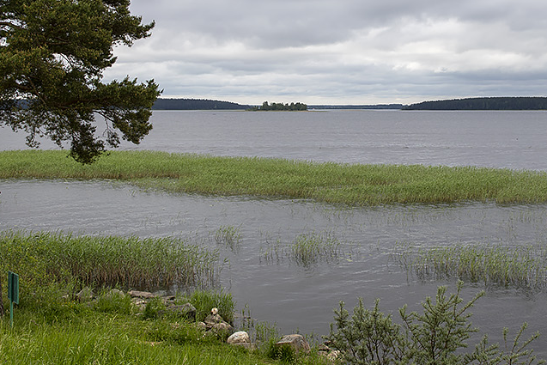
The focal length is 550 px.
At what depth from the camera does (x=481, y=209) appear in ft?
110

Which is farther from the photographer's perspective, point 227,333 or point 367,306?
point 367,306

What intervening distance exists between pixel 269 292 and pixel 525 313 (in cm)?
827

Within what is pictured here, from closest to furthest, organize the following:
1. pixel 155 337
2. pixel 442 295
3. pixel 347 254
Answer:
pixel 442 295
pixel 155 337
pixel 347 254

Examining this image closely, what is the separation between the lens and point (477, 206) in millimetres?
34382

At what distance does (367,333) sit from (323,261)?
12267 mm

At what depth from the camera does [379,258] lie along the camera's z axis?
23593mm

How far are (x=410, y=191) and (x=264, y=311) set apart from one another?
2199 cm

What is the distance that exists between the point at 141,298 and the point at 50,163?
40.9 metres

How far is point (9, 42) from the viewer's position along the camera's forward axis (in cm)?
1109

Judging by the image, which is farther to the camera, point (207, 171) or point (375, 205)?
point (207, 171)

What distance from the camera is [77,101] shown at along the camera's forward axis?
12148 millimetres

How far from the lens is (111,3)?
542 inches

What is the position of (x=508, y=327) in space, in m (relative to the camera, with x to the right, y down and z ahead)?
(6.80, 4.08, 16.50)

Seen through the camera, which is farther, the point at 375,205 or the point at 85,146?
the point at 375,205

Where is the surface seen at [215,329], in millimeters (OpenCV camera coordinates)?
(-1481, 3698, 14905)

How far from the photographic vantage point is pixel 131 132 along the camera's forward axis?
519 inches

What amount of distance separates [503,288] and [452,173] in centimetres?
2571

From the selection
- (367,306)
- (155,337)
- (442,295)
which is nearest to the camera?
(442,295)

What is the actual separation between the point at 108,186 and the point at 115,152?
2408 centimetres

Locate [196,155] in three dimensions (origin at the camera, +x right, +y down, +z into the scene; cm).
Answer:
(-910, -348, 6480)

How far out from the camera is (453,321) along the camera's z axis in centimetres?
1023

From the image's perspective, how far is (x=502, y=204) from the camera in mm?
34882
